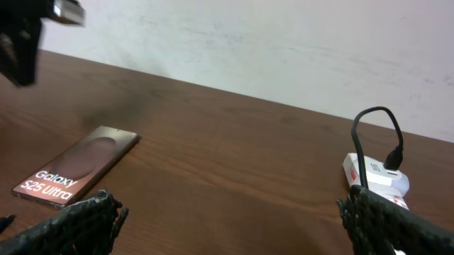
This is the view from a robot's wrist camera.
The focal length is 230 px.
Is the claim 'the phone is not on the right side of the photo' correct?
Answer:
yes
If the robot's rightward approach in the camera view was meant to end in line with the black plug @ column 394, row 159, which error did it make, overshot or stopped short?
Answer:
stopped short
If this photo were rotated a quarter turn clockwise, would the phone end up below or above the black plug?
Answer:
above
